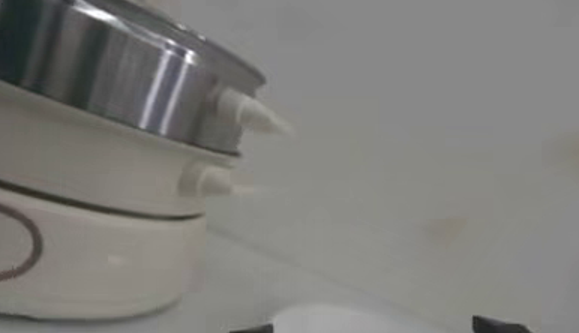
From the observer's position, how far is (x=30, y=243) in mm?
331

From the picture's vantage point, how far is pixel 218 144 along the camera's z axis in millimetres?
408

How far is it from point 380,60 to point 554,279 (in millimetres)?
416

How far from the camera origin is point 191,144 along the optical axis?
375 mm

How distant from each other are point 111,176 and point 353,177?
44.9 centimetres

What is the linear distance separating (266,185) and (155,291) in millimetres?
383

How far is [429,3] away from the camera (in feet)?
2.356

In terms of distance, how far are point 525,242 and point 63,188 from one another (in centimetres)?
61.5

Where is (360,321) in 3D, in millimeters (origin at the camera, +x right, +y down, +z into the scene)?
(78, 170, 526)

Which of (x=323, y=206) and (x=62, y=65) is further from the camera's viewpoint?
(x=323, y=206)

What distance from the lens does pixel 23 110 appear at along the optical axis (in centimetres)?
31.7

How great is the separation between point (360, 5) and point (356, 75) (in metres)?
0.102

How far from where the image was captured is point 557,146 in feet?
2.233

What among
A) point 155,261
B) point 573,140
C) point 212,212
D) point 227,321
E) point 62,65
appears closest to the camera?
point 62,65

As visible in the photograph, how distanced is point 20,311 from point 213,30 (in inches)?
21.28

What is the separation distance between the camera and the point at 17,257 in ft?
1.085

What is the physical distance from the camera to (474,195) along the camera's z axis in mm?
704

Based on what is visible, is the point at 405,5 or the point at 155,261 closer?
the point at 155,261

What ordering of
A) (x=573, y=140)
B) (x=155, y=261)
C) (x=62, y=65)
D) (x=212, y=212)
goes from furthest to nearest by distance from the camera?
(x=212, y=212), (x=573, y=140), (x=155, y=261), (x=62, y=65)

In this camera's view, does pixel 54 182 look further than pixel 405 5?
No

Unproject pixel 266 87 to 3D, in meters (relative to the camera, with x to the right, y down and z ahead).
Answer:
(-0.032, -0.116, 0.766)

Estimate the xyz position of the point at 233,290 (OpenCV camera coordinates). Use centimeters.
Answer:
(-6.2, 13.8, 55.4)

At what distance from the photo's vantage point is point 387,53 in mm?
730
